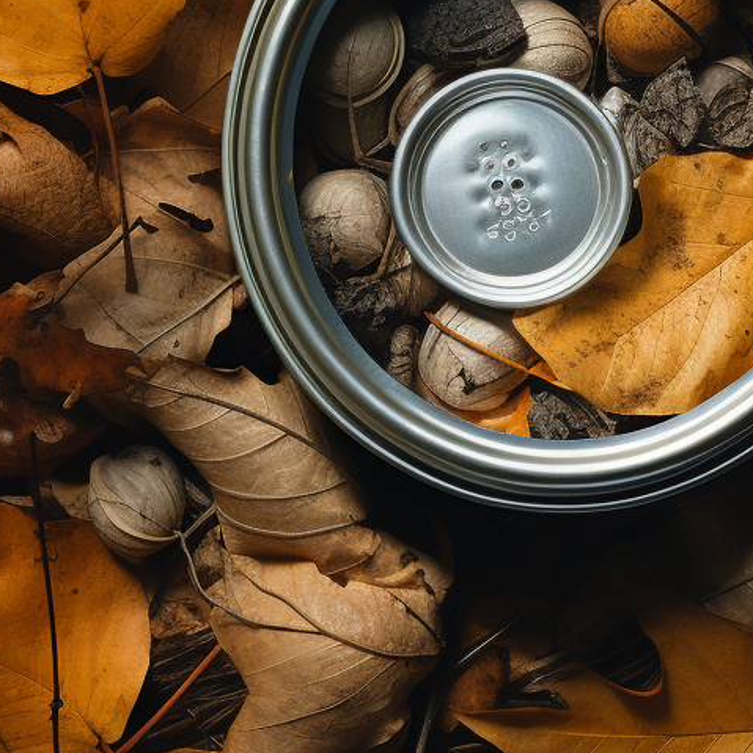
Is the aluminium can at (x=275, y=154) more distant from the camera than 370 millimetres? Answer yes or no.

No.

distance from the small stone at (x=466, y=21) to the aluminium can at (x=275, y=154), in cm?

3.9

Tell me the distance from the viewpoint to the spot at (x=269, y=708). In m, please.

0.215

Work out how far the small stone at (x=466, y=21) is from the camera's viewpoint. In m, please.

0.232

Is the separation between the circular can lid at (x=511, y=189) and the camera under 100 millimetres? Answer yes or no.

No.

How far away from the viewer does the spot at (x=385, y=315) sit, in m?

0.232

